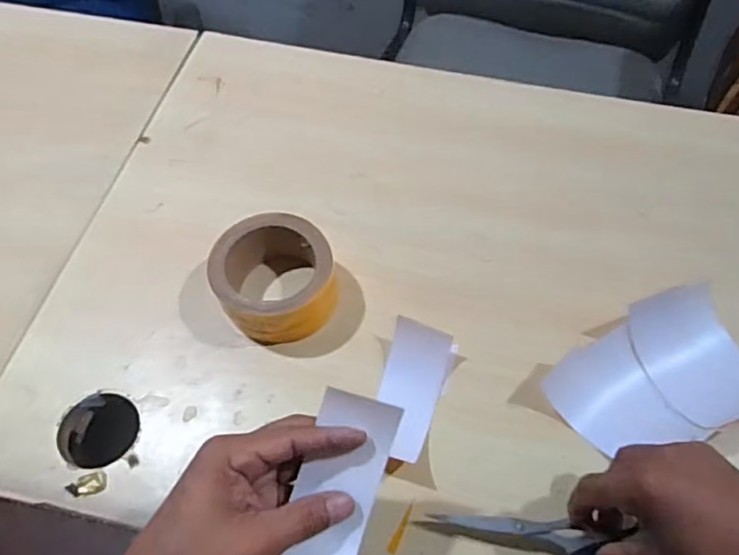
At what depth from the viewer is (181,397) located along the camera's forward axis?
49.9 centimetres

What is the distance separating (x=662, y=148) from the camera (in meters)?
0.576

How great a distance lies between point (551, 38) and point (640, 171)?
721 millimetres

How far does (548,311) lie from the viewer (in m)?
0.512

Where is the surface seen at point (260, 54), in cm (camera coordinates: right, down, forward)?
(-12.4, -25.9, 72.9)

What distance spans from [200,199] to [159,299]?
120 mm

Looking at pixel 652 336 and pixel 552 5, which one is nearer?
pixel 652 336

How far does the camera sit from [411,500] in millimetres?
434

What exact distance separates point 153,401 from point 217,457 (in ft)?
0.635

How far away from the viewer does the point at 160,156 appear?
2.117 feet

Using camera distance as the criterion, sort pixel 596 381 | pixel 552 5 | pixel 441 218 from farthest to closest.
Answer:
pixel 552 5, pixel 441 218, pixel 596 381

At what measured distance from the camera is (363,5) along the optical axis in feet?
4.822

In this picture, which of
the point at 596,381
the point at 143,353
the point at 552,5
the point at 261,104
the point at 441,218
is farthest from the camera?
the point at 552,5

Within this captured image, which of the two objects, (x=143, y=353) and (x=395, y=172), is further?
(x=395, y=172)

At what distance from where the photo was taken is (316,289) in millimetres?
496

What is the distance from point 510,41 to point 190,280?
38.46 inches

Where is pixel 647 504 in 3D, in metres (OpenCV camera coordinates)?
(0.167, 0.136, 0.326)

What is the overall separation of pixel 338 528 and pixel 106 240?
0.382 metres

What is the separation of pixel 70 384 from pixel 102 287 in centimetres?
9.6

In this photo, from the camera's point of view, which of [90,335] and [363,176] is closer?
[90,335]

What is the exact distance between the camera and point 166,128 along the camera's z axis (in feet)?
2.189

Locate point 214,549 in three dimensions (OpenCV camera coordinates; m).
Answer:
(-0.081, 0.144, 0.306)

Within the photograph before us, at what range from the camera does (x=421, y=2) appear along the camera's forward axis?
1.303m
